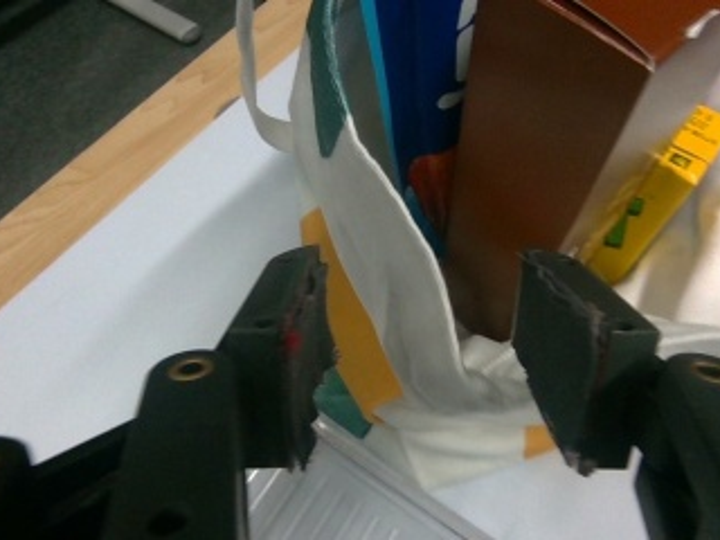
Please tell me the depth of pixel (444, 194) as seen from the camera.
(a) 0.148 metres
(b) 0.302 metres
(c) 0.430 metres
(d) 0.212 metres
d
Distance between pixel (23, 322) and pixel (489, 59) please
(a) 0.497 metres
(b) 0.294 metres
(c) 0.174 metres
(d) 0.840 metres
b
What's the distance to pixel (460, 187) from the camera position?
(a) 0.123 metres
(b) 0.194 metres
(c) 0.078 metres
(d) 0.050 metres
b
